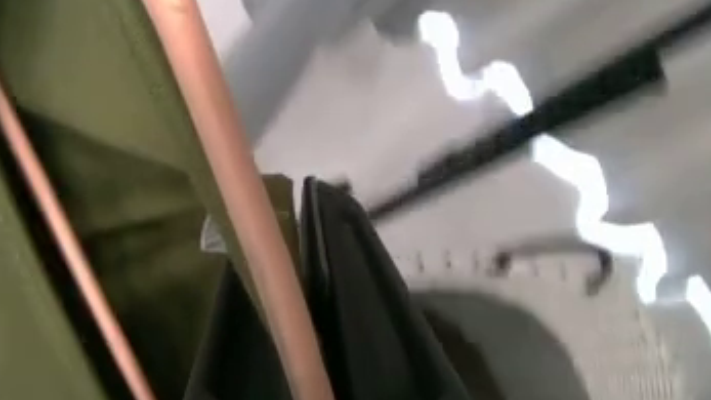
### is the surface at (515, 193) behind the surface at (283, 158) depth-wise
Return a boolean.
true

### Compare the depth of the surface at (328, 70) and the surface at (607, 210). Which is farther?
That would be the surface at (607, 210).

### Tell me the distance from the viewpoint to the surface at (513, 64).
138 centimeters, roughly.

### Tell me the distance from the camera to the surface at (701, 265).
It's roughly 147 centimeters from the lens.

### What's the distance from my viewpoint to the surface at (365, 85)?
Approximately 130 centimeters.

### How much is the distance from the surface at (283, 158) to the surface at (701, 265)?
Around 90 centimeters, point to point.

